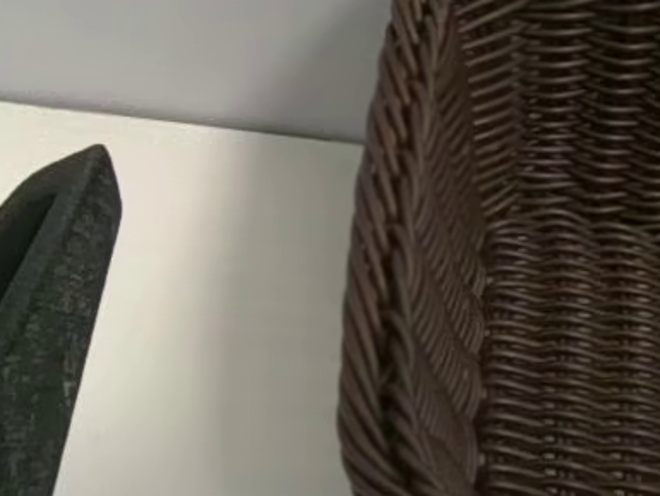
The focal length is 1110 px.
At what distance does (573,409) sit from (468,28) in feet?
0.393

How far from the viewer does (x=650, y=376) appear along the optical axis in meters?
0.342

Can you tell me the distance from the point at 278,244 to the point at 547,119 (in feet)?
0.337

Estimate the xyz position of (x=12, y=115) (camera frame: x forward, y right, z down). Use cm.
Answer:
(42.5, -11.7, -5.0)

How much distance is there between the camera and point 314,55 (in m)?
0.388

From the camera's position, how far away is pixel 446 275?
1.027 feet

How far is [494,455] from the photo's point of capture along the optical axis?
0.327 meters

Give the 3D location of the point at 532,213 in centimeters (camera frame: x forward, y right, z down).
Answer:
(37.9, 7.1, -1.2)

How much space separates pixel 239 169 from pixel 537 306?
0.402ft

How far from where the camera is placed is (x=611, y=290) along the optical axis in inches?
14.19

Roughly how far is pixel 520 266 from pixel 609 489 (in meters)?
0.081

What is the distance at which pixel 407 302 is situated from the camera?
25.9 cm

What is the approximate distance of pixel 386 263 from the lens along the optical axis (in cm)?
26.3

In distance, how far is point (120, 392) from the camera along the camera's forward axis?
0.356 metres

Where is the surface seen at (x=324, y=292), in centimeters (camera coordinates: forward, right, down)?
(37.8, -0.1, 1.5)

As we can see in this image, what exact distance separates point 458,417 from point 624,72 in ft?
0.395

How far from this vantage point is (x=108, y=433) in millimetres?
348
